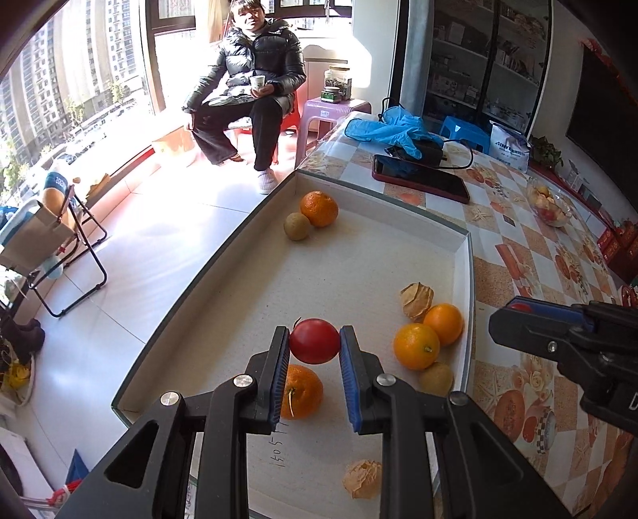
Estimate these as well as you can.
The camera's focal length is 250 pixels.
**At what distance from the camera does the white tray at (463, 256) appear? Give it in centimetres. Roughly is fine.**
22 centimetres.

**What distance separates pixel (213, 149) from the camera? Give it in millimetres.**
That's 1223 millimetres.

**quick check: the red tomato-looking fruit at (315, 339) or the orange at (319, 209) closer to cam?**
It looks like the red tomato-looking fruit is nearer.

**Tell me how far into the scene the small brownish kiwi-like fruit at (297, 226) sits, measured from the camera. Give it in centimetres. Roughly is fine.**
The small brownish kiwi-like fruit at (297, 226) sits about 22 centimetres away.

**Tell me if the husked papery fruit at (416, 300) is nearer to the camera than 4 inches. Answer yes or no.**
no

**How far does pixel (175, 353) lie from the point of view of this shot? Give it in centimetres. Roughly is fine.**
About 16 centimetres.

